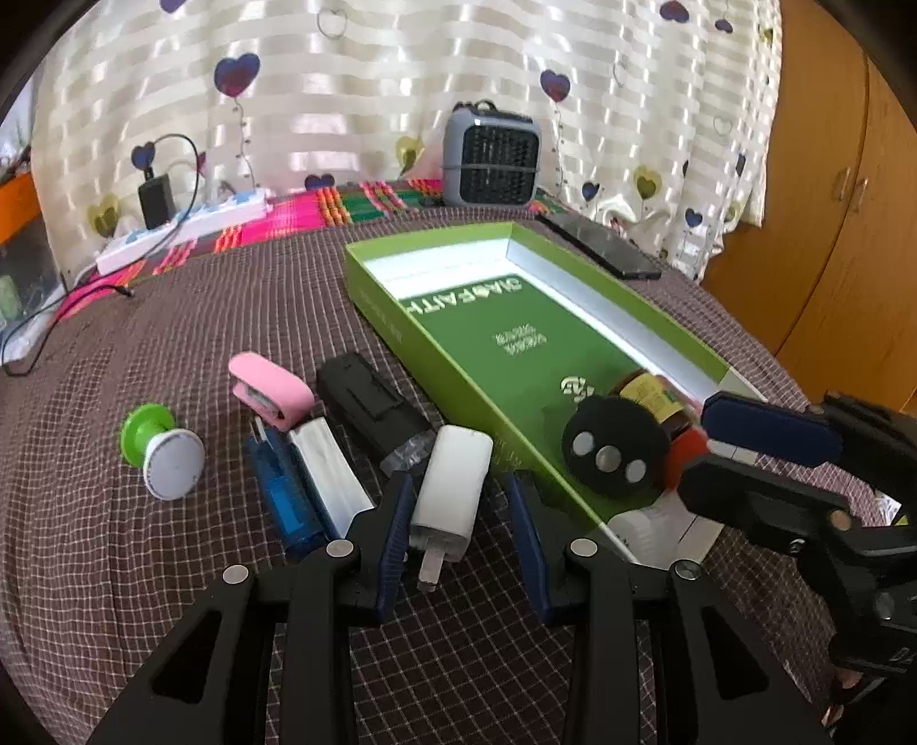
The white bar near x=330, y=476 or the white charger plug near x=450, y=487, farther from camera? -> The white bar is further.
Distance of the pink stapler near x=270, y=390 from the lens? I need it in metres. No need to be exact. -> Roughly 0.14 m from the viewpoint.
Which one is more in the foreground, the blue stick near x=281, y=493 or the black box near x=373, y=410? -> Should be the blue stick.
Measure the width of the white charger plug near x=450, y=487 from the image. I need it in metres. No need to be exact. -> I'd put it at 0.02 m.
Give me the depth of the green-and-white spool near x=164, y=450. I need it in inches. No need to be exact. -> 4 in.
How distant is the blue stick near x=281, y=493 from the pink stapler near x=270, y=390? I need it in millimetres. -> That's roughly 49 mm.
